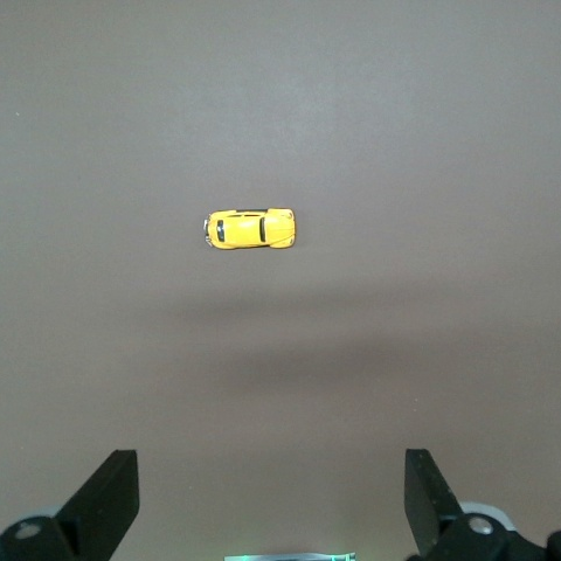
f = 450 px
Please find the distance between the yellow beetle car and the gripper's fingertips. Round it.
16 inches
